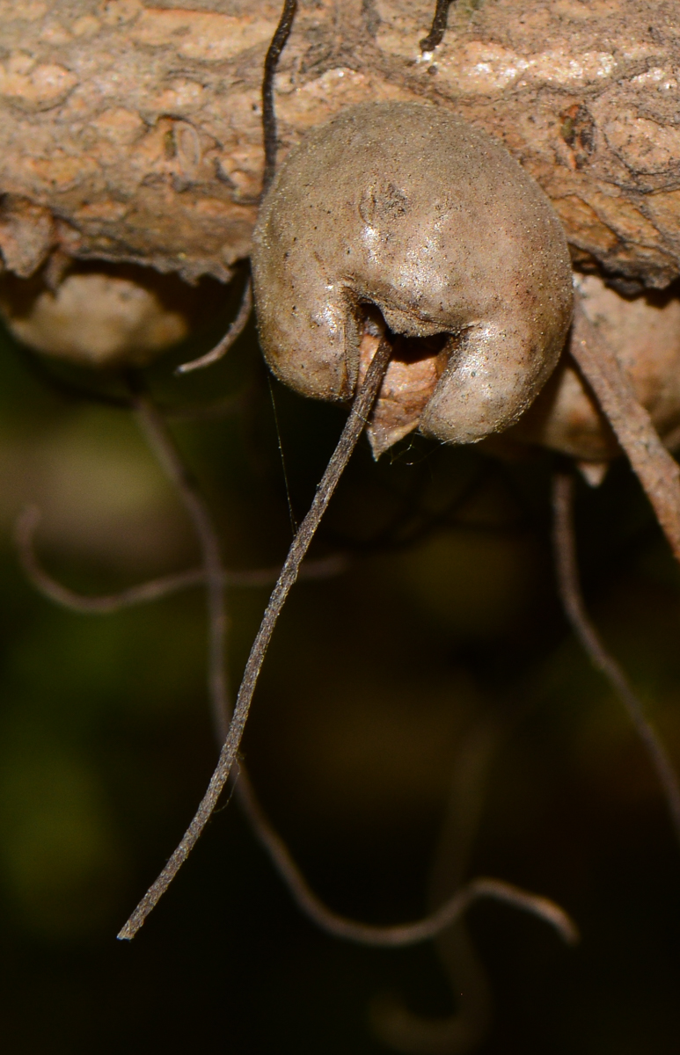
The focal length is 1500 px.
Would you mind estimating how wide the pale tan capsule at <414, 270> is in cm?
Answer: about 1.0 cm
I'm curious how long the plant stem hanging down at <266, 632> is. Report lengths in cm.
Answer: about 2.0 cm
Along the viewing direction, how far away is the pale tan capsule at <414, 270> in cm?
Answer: about 4.6 cm
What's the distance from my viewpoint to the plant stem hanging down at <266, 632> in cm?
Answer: about 4.6 cm
